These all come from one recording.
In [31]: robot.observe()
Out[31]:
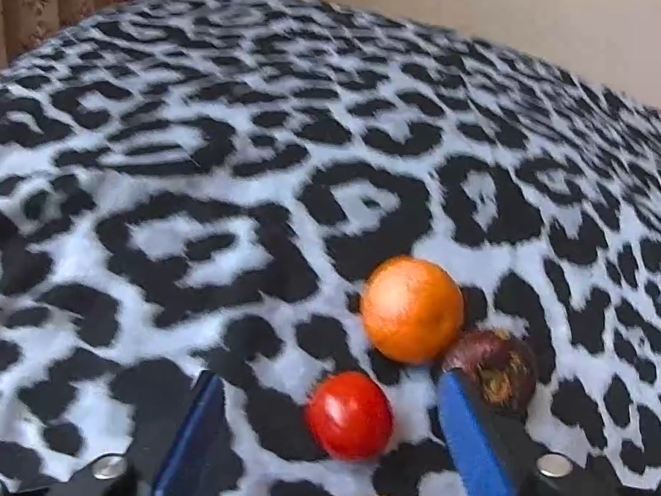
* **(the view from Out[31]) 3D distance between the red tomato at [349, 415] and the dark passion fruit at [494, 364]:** 2.2 inches
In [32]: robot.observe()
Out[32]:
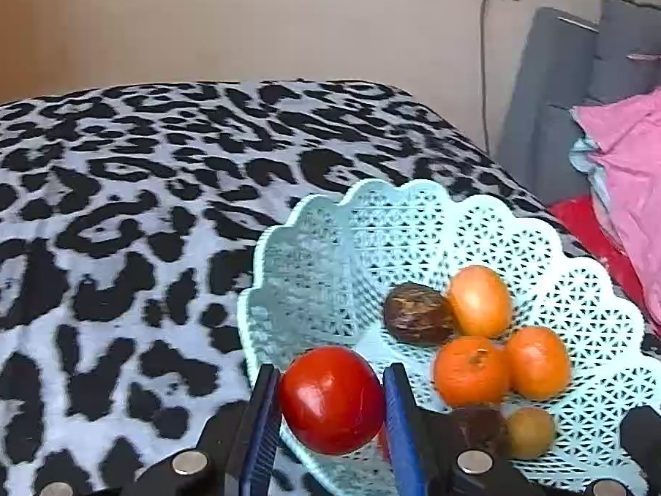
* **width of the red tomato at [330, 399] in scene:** 1.0 inches
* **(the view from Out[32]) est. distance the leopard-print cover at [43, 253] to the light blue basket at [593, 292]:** 13.3 inches
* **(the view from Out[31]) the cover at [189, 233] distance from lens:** 7.7 inches
